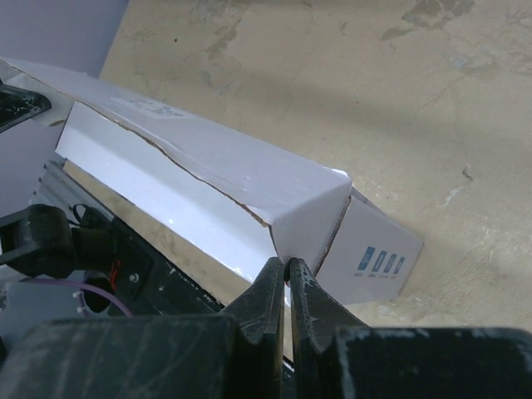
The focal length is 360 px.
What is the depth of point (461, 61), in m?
0.350
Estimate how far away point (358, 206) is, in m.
0.189
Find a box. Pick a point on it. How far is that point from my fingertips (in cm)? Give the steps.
Where the fingertips would meet: at (288, 268), depth ≈ 14.8 cm
Box: at (256, 204), depth ≈ 13.8 cm
Ahead = object depth - fingertip depth = 13.8 - 14.8 = -1.0 cm
Right of the fingertips ≈ -1.2 cm
Down from the fingertips ≈ -2.6 cm
Total distance = √(ahead² + right² + down²) = √((-1.0)² + (-1.2)² + (-2.6)²) = 3.0 cm
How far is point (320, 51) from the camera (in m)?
0.436
